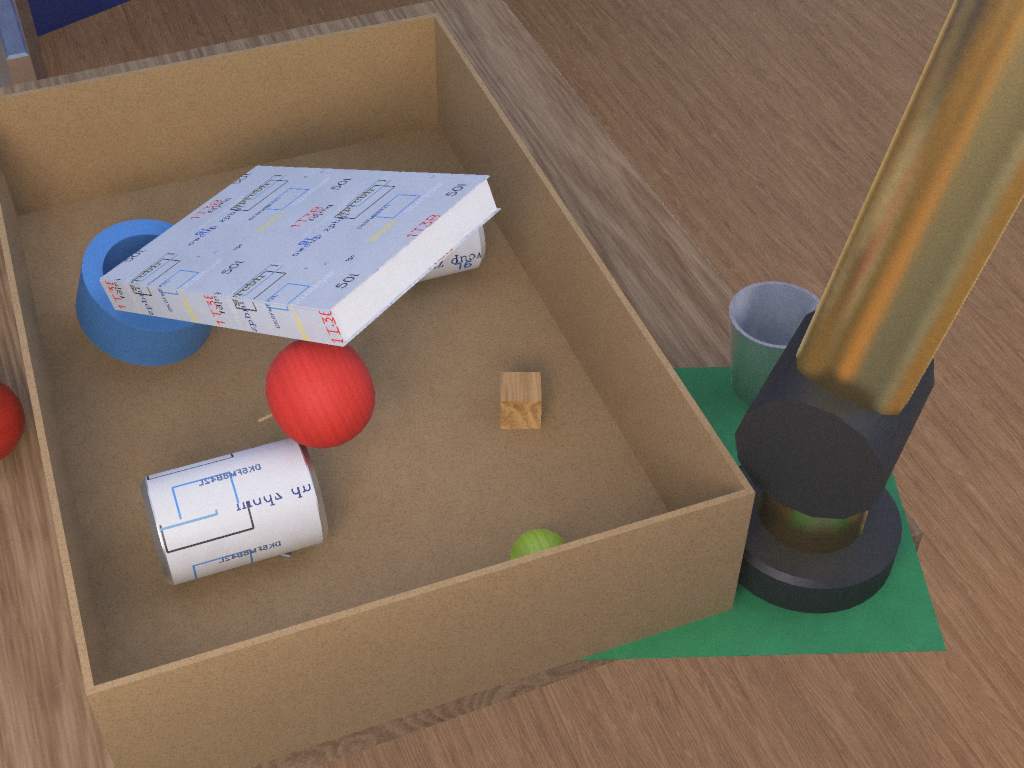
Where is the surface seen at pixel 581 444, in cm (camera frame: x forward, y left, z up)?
(101.6, -5.2, -4.5)

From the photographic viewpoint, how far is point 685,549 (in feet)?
2.773

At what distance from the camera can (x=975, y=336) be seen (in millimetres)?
2457

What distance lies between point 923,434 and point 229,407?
5.049 ft

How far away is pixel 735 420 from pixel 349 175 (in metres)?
0.343

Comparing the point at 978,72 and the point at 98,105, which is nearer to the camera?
the point at 978,72

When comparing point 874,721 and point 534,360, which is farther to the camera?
point 874,721

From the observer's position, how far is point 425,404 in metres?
1.044

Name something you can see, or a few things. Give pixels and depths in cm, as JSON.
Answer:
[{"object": "cup", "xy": [766, 323], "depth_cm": 105.6}, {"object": "book", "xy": [302, 250], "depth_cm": 92.9}]

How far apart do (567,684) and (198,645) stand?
111.9cm

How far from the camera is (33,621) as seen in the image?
906 millimetres

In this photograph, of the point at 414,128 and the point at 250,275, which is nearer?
the point at 250,275

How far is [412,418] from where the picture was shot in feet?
3.393

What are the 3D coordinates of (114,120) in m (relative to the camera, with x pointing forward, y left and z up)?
(1.176, 0.341, 0.226)

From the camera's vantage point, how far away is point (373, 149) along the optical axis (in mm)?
1277

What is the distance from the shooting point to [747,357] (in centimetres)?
100.9

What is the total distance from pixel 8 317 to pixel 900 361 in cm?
71.8

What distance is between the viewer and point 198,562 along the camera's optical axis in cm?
88.4
